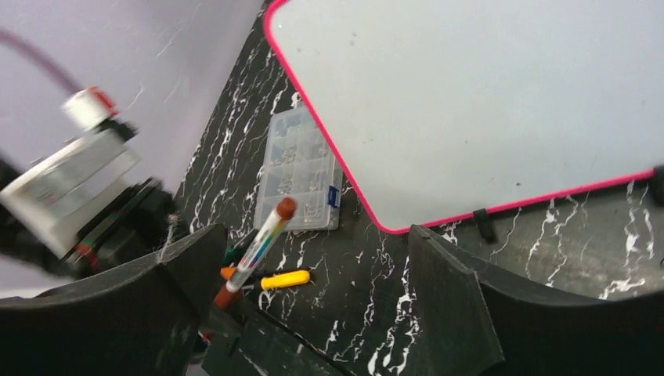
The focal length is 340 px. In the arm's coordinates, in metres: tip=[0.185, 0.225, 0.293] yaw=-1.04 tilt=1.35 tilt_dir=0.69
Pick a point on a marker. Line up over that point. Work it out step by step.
Marker: pixel (231, 285)
Spot straight below the gripper: (476, 296)
Gap right in the image ≈ -0.112 m
Gap up in the image ≈ -0.006 m (measured in the arm's xy plane; from this camera angle, the point appears above the landing spot)
Image right, in the arm's axes = (cos(yaw), sin(yaw)) = (cos(-1.04), sin(-1.04)) = (0.506, -0.862)
Image up, in the arm's axes = (-sin(yaw), cos(yaw)) = (0.862, 0.506)
Move = gap right × image right + gap up × image up = -0.112 × (0.506, -0.862) + (-0.006) × (0.862, 0.506) = (-0.062, 0.094) m
New position = tip + move = (0.185, 0.225) + (-0.062, 0.094) = (0.123, 0.319) m
Length of the move = √((-0.062)² + 0.094²) = 0.113 m
Lined up to begin with (within 0.02 m)? 0.113 ≥ 0.02, so no
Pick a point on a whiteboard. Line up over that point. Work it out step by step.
Whiteboard: pixel (485, 102)
Spot straight below the gripper: (476, 296)
Gap right in the image ≈ 0.064 m
Gap up in the image ≈ 0.148 m
Image right, in the arm's axes = (cos(yaw), sin(yaw)) = (cos(-1.04), sin(-1.04)) = (0.506, -0.862)
Image up, in the arm's axes = (-sin(yaw), cos(yaw)) = (0.862, 0.506)
Move = gap right × image right + gap up × image up = 0.064 × (0.506, -0.862) + 0.148 × (0.862, 0.506) = (0.160, 0.020) m
New position = tip + move = (0.185, 0.225) + (0.160, 0.020) = (0.345, 0.245) m
Length of the move = √(0.160² + 0.020²) = 0.161 m
Lined up to begin with (within 0.02 m)? 0.161 ≥ 0.02, so no
